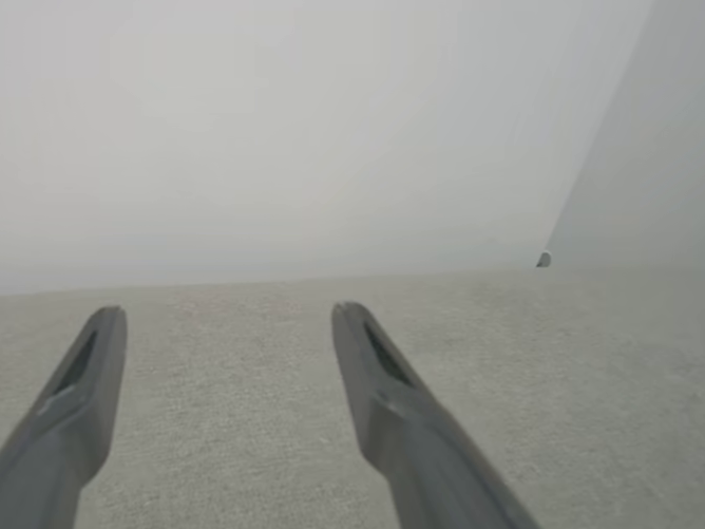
The 3D distance between the surface at <135, 6> and the surface at <310, 90> comes to 19.9 cm.
Relative to the camera, the surface at <168, 152> is deeper than the surface at <135, 6> by 8.1 cm.
From the viewpoint of this photo, the surface at <255, 0> is 46.9 cm away.
The surface at <310, 90> is at a depth of 54.6 cm.
The offset in depth of the surface at <14, 281> relative to the surface at <139, 305> is 11.6 cm.
